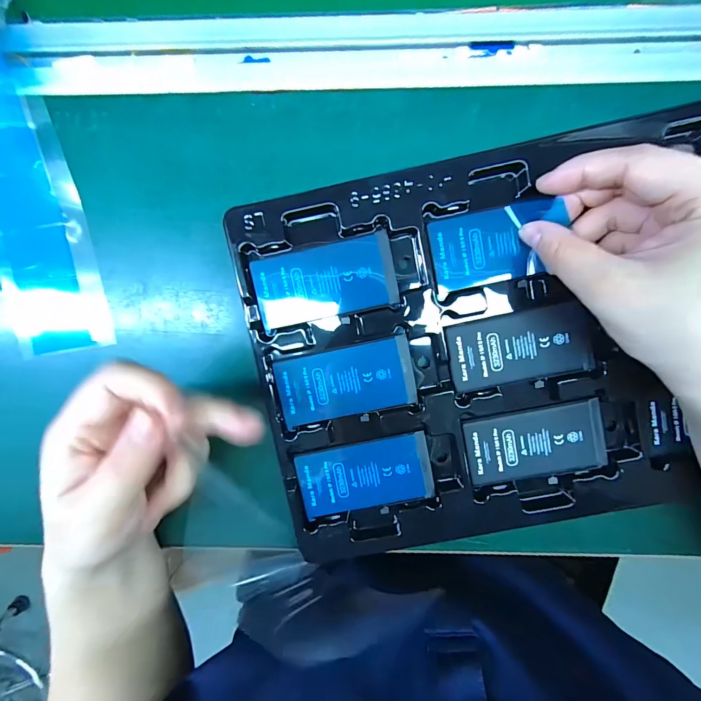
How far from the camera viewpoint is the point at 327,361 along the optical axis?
0.222 meters

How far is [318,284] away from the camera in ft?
0.708

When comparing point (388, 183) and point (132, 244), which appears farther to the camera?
point (132, 244)

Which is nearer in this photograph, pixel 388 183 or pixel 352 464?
pixel 388 183

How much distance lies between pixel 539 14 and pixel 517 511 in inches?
11.89

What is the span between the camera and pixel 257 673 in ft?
0.633

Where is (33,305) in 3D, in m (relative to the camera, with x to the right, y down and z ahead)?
(-0.208, -0.029, 0.232)

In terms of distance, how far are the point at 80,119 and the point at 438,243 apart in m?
0.231

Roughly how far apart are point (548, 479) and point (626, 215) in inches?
6.29

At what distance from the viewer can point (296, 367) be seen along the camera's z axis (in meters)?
0.222

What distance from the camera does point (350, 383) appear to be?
0.222 metres

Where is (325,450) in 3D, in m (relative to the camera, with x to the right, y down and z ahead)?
(-0.016, 0.064, 0.228)

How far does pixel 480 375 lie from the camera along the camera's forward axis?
220 millimetres

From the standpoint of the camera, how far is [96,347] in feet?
0.775

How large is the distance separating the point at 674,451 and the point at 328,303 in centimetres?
22.9

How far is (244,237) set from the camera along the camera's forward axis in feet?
0.684

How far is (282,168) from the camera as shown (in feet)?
0.726

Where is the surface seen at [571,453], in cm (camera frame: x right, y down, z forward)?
(13.8, 6.5, 22.3)

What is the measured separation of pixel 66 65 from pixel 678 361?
37.8 cm

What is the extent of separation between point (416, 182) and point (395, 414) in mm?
139
